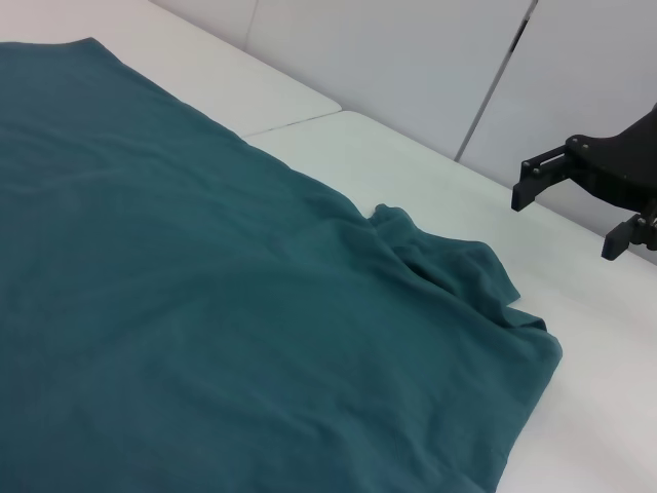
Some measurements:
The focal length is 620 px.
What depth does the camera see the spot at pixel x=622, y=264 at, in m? Around 0.743m.
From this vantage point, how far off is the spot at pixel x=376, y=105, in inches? Maybe 35.3in.
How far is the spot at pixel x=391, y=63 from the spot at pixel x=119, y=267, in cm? Straight line: 56.8cm.
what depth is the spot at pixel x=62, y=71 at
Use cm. Somewhere near 66.4cm.
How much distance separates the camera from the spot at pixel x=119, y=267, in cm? It's about 41.9cm away.
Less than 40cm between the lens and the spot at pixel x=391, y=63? no
